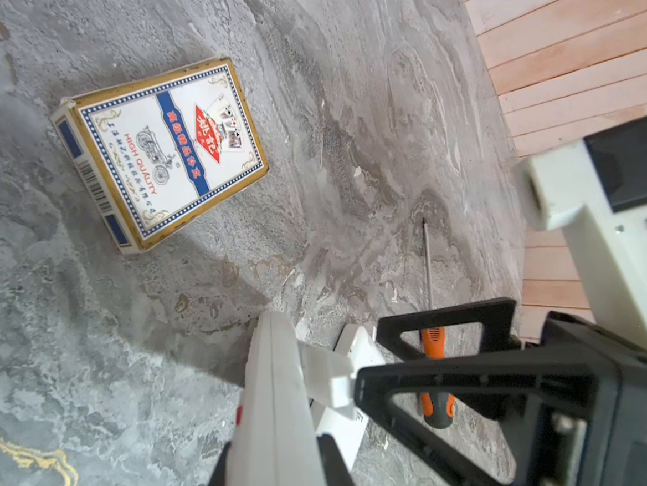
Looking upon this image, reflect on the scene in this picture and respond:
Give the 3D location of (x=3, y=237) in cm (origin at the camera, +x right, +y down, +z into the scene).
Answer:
(-11.7, -0.2, 12.1)

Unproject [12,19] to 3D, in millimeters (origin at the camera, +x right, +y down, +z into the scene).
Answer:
(-117, -78, 126)

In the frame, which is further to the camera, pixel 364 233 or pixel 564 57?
pixel 564 57

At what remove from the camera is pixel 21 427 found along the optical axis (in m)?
0.12

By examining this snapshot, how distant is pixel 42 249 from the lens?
132 mm

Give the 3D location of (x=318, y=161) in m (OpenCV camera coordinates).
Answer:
(-0.006, -0.055, 0.275)

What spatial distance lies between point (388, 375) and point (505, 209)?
65.2cm

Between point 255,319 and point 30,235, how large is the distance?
0.404 ft

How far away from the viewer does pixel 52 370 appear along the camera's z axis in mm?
133

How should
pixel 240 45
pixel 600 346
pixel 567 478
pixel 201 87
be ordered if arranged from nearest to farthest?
1. pixel 567 478
2. pixel 600 346
3. pixel 201 87
4. pixel 240 45

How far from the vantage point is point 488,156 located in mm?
643

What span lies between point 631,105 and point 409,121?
0.55 metres

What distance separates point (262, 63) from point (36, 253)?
6.54 inches

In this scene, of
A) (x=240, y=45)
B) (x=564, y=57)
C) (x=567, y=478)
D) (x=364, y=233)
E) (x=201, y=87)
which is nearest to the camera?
(x=567, y=478)

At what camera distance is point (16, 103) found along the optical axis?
12.6cm

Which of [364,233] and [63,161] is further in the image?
[364,233]

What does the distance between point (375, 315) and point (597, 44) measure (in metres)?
0.59

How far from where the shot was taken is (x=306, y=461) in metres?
0.07

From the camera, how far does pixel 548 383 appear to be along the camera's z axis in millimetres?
132

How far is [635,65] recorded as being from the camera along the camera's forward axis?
65.8cm

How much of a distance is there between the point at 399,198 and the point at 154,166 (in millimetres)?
269

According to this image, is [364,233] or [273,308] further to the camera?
[364,233]

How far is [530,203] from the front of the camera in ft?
0.60
